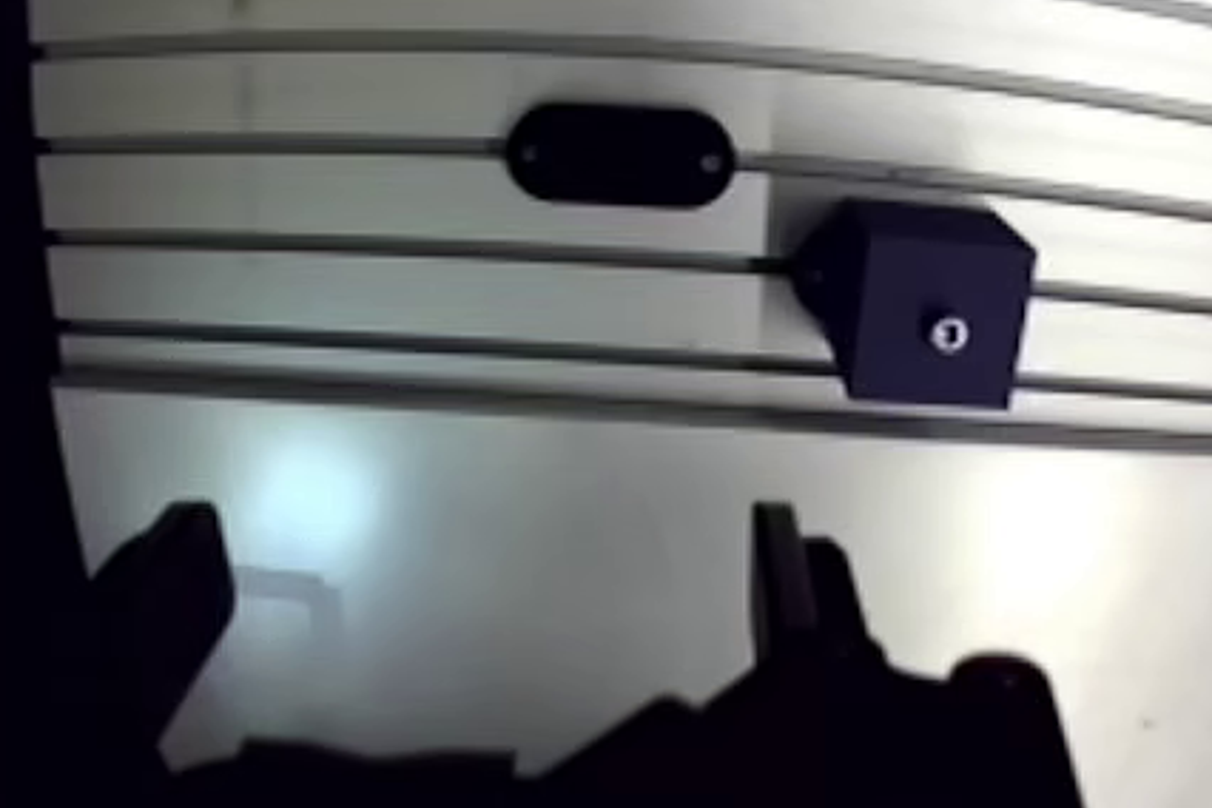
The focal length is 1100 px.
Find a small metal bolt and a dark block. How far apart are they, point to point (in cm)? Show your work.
Small metal bolt: pixel (951, 334), depth ≈ 45.5 cm
Dark block: pixel (911, 274), depth ≈ 44.7 cm
Gap across the image ≈ 3.1 cm
Depth gap = 45.5 - 44.7 = 0.8 cm
Total distance = √(gap across the image² + depth gap²) = √(3.1² + 0.8²) = 3.2 cm
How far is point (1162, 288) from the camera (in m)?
0.52
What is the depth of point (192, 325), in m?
0.53
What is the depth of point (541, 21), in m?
0.47
